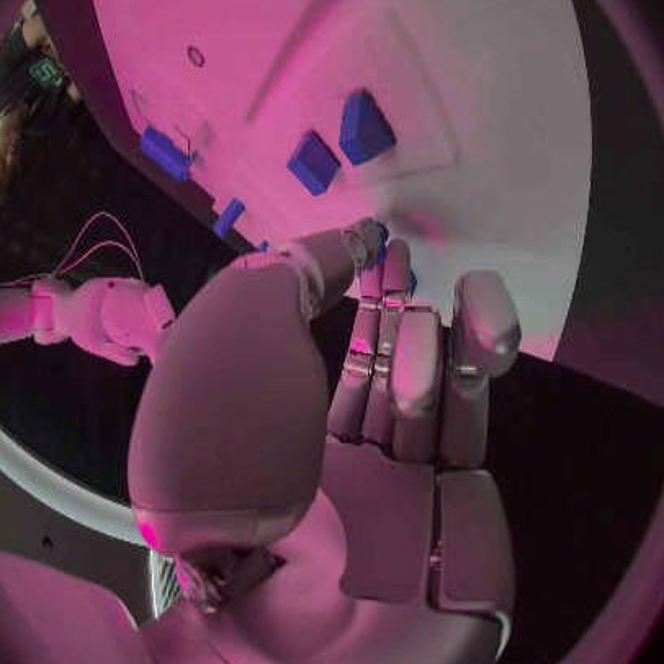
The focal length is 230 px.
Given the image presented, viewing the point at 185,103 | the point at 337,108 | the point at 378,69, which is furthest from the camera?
the point at 185,103

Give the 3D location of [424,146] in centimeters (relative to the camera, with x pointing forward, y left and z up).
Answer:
(6.9, -3.6, 5.6)

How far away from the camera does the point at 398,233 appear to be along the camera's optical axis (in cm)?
13.3

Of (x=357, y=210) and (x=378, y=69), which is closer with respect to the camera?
(x=378, y=69)

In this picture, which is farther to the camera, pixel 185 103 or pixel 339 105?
pixel 185 103

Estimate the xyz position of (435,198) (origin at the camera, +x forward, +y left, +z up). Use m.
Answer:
(0.093, -0.050, 0.050)

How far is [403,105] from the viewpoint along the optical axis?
0.060 metres

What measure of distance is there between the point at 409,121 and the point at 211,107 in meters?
0.131

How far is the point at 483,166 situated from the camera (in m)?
0.065

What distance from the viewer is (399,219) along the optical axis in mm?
121

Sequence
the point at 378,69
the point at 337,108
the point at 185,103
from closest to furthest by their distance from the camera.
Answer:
1. the point at 378,69
2. the point at 337,108
3. the point at 185,103

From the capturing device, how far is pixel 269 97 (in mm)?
84

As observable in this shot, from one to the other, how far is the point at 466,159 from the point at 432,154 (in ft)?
0.046

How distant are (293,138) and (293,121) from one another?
0.034 feet

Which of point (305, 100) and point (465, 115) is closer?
point (465, 115)

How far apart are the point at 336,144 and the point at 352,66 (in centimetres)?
3.5

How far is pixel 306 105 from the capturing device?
0.080 m

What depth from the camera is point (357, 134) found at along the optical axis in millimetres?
63

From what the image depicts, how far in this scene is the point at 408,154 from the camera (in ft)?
0.250

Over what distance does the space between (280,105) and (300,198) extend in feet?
0.239

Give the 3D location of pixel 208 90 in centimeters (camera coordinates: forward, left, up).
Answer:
(9.0, 7.4, 11.8)

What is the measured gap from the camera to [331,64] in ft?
0.192

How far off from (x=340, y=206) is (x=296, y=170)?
0.173 ft
